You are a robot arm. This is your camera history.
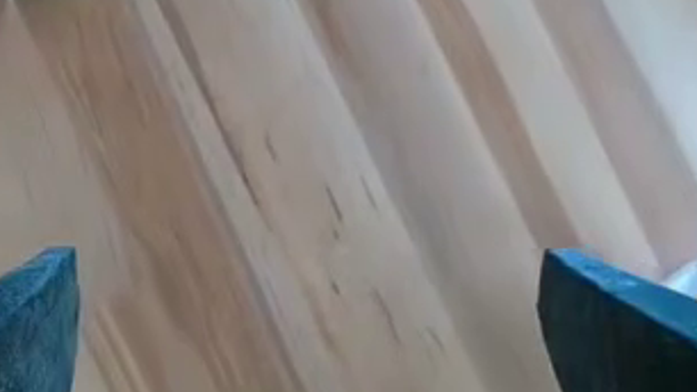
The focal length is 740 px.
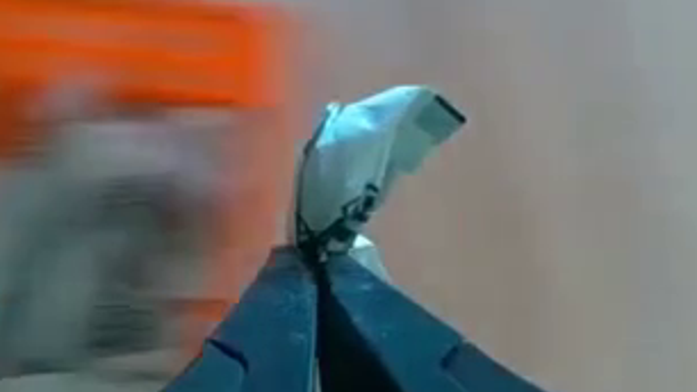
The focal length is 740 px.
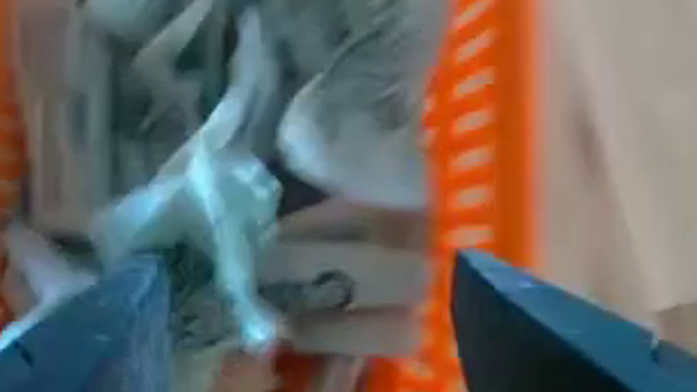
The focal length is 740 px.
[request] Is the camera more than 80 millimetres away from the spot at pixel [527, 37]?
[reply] yes
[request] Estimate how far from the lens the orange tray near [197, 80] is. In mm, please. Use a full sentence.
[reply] The orange tray near [197, 80] lies at roughly 148 millimetres from the camera.
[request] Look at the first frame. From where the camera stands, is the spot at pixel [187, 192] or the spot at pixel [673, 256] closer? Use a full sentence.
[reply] From the camera's viewpoint, the closer of the spot at pixel [187, 192] and the spot at pixel [673, 256] is the spot at pixel [187, 192].
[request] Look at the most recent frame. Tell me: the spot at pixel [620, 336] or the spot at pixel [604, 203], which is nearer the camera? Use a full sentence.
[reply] For the spot at pixel [620, 336] versus the spot at pixel [604, 203], closer to the camera is the spot at pixel [620, 336].
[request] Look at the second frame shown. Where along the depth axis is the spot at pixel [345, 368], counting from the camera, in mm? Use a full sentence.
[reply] The spot at pixel [345, 368] is at a depth of 86 millimetres.
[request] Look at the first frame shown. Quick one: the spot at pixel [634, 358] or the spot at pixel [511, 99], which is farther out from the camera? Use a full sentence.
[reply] Comparing the spot at pixel [511, 99] with the spot at pixel [634, 358], the object at greater depth is the spot at pixel [511, 99].
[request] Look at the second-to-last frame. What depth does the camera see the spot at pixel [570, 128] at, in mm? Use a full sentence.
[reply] The estimated depth of the spot at pixel [570, 128] from the camera is 242 millimetres.
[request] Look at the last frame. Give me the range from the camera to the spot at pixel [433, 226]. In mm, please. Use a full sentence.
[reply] The spot at pixel [433, 226] sits 153 millimetres from the camera.
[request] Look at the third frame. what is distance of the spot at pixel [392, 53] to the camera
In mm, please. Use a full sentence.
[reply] The spot at pixel [392, 53] sits 149 millimetres from the camera.
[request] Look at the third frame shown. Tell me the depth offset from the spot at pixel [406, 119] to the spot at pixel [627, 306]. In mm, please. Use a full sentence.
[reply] Taking the spot at pixel [406, 119] as the reference, the spot at pixel [627, 306] is farther away by 36 millimetres.
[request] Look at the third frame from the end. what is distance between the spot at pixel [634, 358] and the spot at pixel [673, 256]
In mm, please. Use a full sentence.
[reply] A straight line from the spot at pixel [634, 358] to the spot at pixel [673, 256] would be 238 millimetres long.
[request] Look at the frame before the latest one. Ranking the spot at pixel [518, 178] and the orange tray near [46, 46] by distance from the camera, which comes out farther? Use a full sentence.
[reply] Comparing the orange tray near [46, 46] and the spot at pixel [518, 178], the more distant object is the spot at pixel [518, 178].
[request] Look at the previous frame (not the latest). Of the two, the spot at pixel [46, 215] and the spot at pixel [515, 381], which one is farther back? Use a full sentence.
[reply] Ranking the spot at pixel [46, 215] and the spot at pixel [515, 381] by depth, the farther comes out as the spot at pixel [46, 215].
